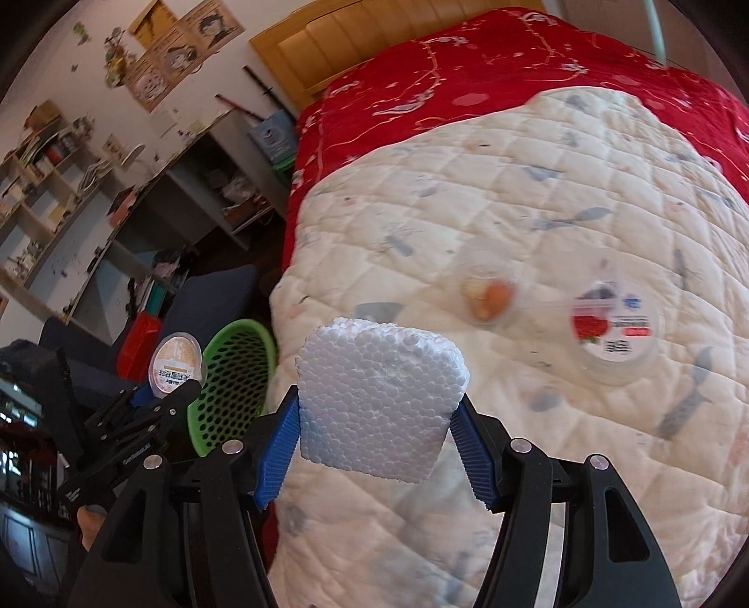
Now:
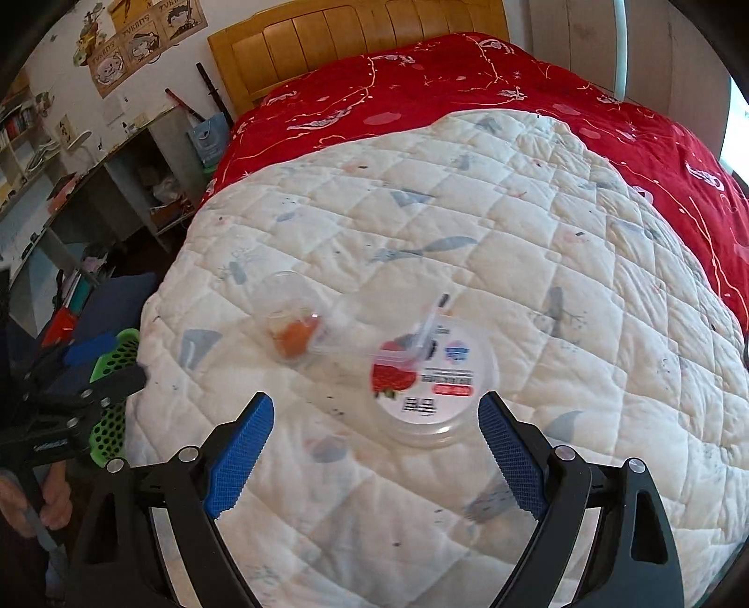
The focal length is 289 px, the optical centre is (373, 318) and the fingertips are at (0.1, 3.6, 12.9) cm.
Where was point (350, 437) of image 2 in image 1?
[560, 385]
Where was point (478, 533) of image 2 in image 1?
[667, 448]
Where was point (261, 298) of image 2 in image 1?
[439, 266]
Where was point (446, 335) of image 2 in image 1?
[619, 289]
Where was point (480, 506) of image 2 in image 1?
[666, 425]
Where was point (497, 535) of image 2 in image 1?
[680, 448]
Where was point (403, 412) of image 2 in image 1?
[606, 353]
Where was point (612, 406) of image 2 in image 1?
[728, 344]
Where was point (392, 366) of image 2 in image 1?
[589, 316]
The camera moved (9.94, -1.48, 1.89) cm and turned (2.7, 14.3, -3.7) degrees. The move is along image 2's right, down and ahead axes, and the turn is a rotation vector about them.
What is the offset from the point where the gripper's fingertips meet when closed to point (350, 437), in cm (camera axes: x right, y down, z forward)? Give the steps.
Same point in image 1: (560, 385)
Lens distortion: too large to triangulate
Estimated depth ≈ 17.8 cm
Right of the camera ≈ -1.5 cm
Down from the camera ≈ 7.8 cm
From the fingertips = (right, down, depth) - fingertips = (-1.5, 7.8, 17.8) - (0.1, 3.6, 12.9) = (-1.6, 4.2, 4.9) cm
Between the fingers? no
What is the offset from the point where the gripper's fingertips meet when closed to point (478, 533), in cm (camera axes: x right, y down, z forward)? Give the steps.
Same point in image 1: (667, 448)
Lens distortion: too large to triangulate
Estimated depth ≈ 11.6 cm
Right of the camera ≈ 5.6 cm
Down from the camera ≈ 11.6 cm
From the fingertips = (right, down, depth) - fingertips = (5.6, 11.6, 11.6) - (0.1, 3.6, 12.9) = (5.5, 8.0, -1.3) cm
Between the fingers? no
